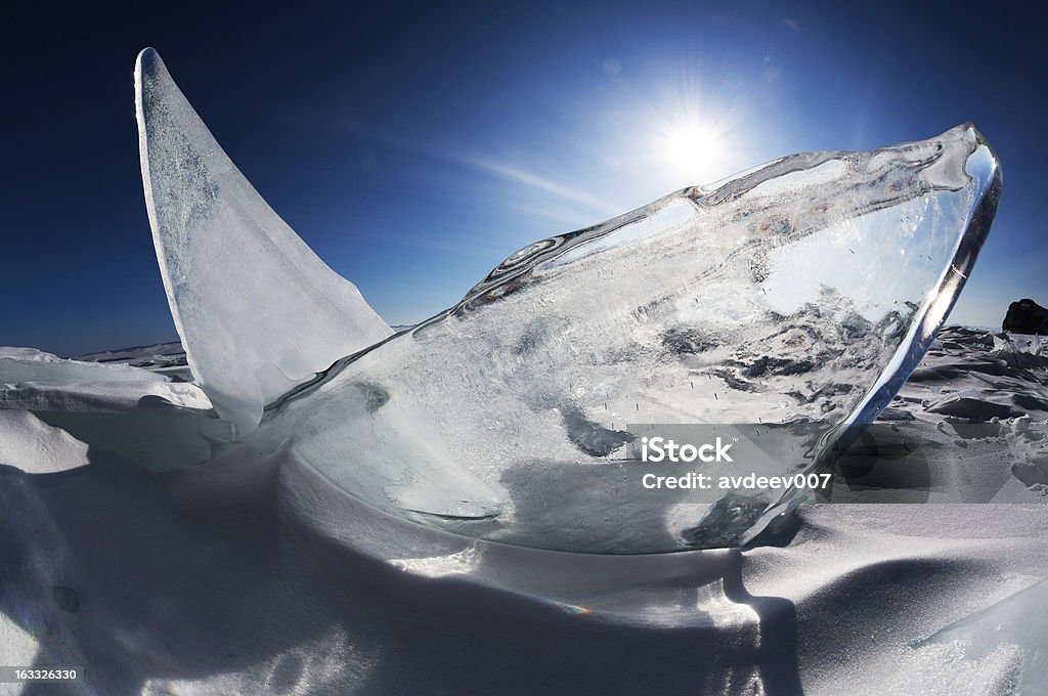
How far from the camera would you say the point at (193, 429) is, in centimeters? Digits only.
82.7
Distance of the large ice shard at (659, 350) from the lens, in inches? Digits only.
29.8
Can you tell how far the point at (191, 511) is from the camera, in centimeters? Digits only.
69.8
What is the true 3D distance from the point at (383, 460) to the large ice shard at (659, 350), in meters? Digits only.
0.396
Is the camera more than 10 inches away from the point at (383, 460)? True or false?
True.
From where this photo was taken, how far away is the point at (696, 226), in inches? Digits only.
29.1
